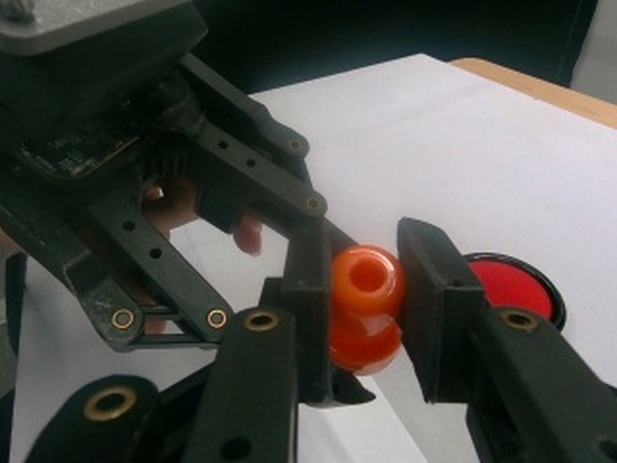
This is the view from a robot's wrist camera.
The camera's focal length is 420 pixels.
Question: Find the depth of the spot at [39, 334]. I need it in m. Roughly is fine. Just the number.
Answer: 0.25

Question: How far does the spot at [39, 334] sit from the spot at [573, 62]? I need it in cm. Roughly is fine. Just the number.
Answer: 175

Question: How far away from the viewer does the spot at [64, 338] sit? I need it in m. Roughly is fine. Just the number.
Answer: 0.24

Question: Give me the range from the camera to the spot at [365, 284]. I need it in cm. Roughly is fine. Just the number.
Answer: 9

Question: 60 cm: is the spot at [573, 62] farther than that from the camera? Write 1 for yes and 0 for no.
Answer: 1

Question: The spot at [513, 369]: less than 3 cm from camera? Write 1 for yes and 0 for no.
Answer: 0

